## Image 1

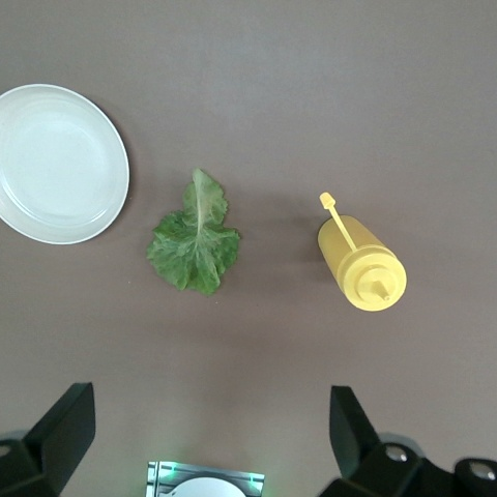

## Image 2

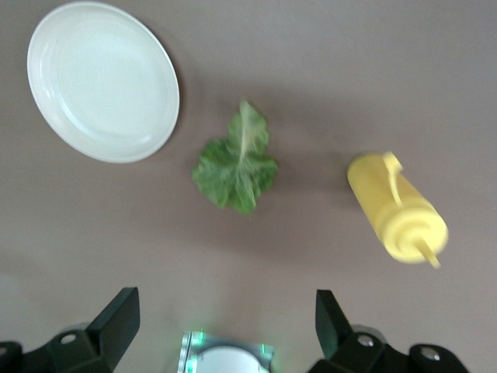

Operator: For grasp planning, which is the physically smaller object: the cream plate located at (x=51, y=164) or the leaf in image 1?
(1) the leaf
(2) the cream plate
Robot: 1
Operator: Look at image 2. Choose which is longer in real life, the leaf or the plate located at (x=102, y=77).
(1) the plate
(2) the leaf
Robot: 1
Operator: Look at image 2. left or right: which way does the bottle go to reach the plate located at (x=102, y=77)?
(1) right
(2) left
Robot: 2
